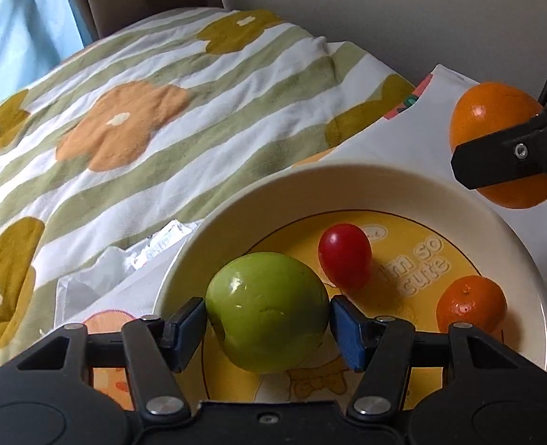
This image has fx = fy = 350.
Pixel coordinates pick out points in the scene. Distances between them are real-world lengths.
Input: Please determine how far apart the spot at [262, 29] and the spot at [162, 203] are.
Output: 519 mm
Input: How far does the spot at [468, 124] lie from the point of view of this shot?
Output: 129 mm
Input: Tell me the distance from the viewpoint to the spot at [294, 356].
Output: 135 mm
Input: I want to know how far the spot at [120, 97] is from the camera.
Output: 693 mm
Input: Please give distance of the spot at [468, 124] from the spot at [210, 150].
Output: 470 mm
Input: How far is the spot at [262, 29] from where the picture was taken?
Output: 754 mm
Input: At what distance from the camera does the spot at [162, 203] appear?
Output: 505 mm
